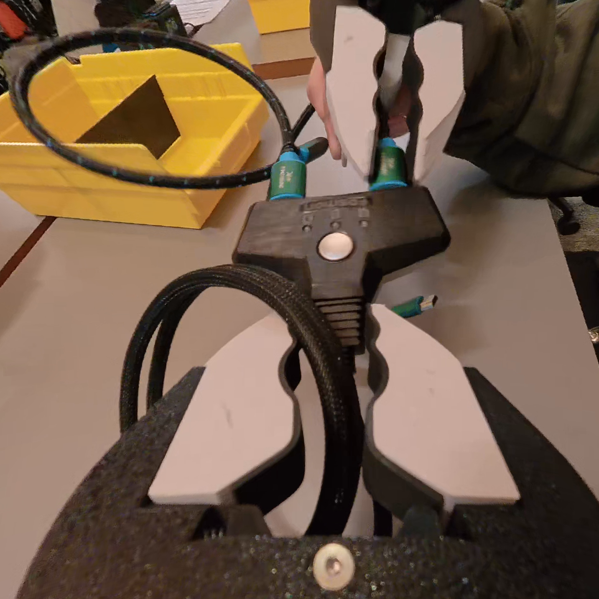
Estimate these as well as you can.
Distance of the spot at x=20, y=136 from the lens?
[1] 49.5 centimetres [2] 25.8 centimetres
1

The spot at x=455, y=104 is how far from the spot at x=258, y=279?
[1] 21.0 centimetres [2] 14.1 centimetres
2

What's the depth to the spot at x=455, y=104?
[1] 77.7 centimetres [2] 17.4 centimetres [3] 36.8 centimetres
2

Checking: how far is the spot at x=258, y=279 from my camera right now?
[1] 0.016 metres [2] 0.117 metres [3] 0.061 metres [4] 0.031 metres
2

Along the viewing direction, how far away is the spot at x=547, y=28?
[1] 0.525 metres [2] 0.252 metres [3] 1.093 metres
2

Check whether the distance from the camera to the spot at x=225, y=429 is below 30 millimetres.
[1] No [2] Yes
1

